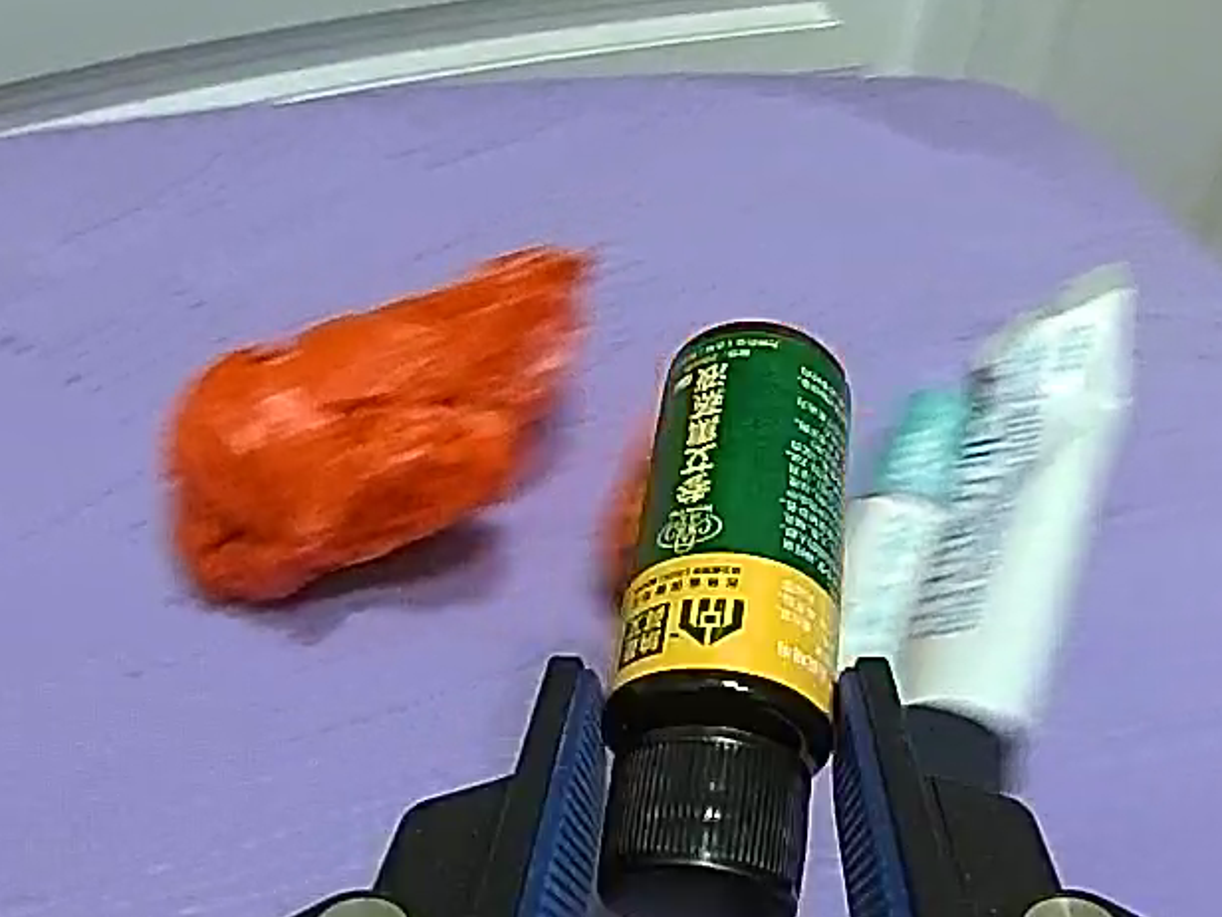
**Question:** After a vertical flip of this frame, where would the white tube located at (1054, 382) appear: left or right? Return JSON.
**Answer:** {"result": "right"}

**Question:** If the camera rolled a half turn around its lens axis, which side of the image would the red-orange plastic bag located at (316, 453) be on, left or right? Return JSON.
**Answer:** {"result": "right"}

